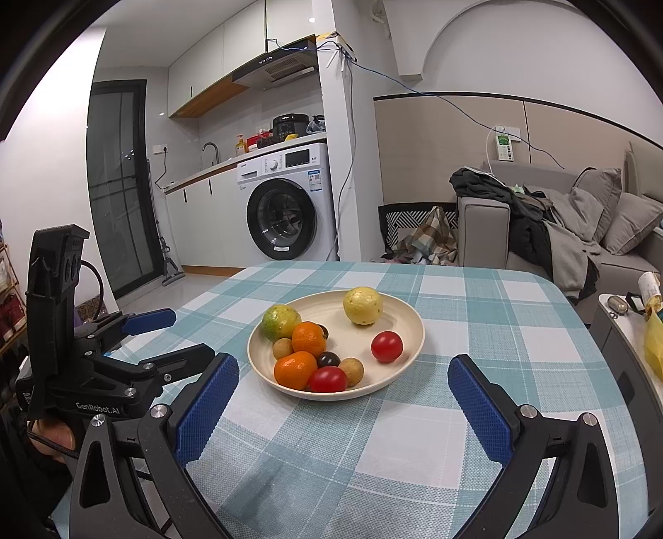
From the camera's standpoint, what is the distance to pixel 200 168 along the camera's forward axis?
2150 mm

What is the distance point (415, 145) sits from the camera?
1.438 meters

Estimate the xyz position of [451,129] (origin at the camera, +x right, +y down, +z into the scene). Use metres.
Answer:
(0.685, -1.004, 1.292)

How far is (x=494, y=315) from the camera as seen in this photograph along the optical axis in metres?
0.305

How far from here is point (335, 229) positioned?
134.2 centimetres

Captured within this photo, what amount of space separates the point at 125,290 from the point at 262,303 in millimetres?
2251

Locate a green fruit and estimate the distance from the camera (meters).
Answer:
(281,321), 0.270 meters

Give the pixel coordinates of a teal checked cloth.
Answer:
(476,331)

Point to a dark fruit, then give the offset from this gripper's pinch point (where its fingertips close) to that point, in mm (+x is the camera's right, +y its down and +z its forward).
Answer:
(328, 359), offset (-15, 32, 104)

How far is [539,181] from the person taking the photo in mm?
1111

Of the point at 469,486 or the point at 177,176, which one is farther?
the point at 177,176

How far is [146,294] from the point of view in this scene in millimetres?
1839

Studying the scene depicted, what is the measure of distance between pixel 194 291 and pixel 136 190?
1.211m

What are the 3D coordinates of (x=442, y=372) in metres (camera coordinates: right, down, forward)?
(0.099, 0.086, 0.232)

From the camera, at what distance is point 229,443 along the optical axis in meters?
0.172

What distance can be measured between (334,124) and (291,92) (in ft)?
3.052

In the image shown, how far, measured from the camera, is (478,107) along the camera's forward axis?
114.8cm

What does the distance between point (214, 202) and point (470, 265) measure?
5.715 ft

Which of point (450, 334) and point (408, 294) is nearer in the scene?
point (450, 334)

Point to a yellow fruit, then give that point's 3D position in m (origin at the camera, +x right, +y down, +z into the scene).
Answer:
(361,305), at (0.021, 0.022, 0.297)

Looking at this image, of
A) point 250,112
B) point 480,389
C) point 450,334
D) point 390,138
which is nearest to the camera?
point 480,389

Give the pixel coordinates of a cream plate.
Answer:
(409, 351)
